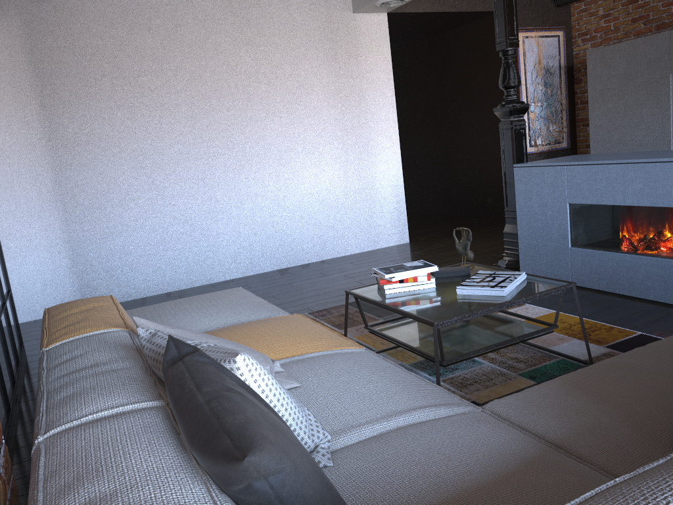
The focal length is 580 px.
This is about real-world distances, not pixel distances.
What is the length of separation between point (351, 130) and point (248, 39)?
1334 mm

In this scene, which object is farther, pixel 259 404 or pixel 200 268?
pixel 200 268

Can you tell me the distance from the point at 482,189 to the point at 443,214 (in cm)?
94

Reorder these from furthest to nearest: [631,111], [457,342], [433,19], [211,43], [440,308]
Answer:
[433,19] > [631,111] > [211,43] > [457,342] > [440,308]

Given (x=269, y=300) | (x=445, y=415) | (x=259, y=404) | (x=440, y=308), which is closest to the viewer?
(x=259, y=404)

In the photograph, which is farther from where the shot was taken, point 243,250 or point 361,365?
point 243,250

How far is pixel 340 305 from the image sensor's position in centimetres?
417

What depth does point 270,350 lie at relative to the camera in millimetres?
2145

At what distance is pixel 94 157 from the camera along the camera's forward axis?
4.96 meters

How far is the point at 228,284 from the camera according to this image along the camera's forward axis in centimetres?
539

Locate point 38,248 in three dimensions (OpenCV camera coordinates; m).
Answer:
(-2.48, -0.06, 4.85)

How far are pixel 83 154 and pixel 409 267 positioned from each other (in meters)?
3.40

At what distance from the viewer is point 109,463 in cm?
95

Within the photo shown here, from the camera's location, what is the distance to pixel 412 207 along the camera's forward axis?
9.03 meters

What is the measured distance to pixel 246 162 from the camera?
555cm

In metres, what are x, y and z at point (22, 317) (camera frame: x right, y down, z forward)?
(-2.62, 0.51, 4.86)

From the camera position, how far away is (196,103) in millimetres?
5286

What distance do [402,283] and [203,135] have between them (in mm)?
3263

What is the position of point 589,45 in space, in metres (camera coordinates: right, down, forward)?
(3.02, -2.52, 6.97)

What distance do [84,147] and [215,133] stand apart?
113 cm

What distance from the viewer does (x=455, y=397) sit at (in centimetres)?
169

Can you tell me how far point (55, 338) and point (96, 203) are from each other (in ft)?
11.4

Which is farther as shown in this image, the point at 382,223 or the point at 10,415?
the point at 382,223
